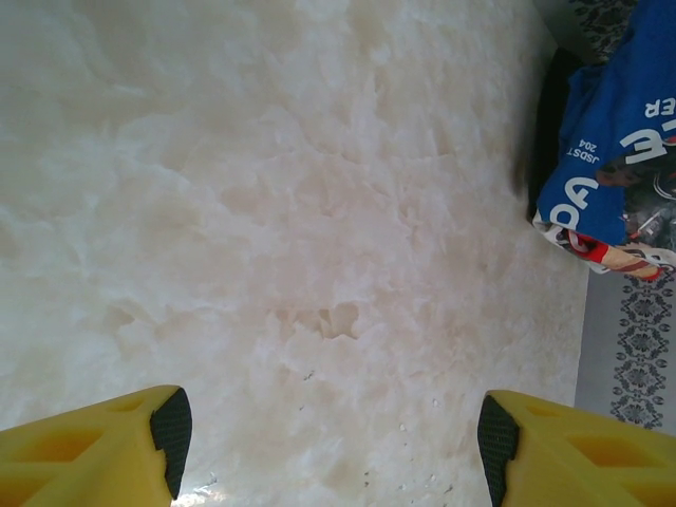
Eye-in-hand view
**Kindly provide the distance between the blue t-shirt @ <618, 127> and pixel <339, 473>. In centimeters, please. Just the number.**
40.8

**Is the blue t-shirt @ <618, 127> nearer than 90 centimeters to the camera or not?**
yes

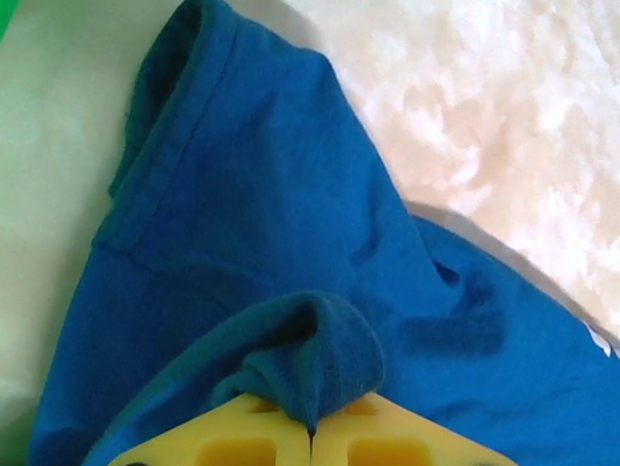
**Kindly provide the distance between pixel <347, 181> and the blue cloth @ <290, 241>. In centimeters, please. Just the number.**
3.0

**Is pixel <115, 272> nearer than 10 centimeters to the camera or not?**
no

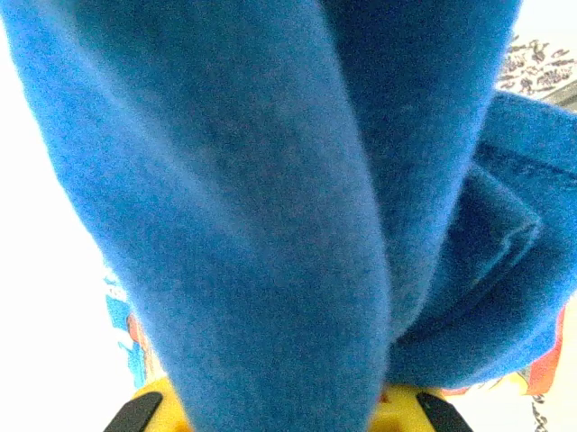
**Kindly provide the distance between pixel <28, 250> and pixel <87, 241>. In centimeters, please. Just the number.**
4.1

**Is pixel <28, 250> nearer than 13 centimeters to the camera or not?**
no

